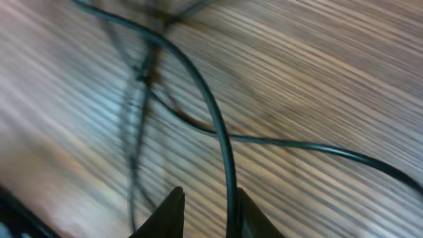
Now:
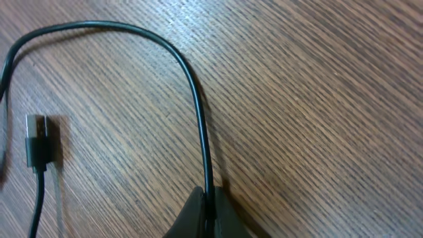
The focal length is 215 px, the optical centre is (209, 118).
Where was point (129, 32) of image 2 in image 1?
out of view
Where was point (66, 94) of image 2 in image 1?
out of view
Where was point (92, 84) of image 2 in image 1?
out of view
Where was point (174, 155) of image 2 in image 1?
out of view
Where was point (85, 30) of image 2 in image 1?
out of view
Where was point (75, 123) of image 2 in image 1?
out of view
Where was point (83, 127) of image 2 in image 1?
out of view
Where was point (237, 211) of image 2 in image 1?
on the gripper
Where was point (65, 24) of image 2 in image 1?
out of view
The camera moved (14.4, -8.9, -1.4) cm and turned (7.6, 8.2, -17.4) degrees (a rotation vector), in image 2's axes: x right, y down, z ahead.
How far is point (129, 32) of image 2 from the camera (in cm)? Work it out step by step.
Match in image 1: out of view, so can't triangulate
Depth by eye ≈ 11.0 cm
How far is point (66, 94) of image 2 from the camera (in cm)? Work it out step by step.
Match in image 1: out of view, so can't triangulate
Depth by eye ≈ 12.1 cm
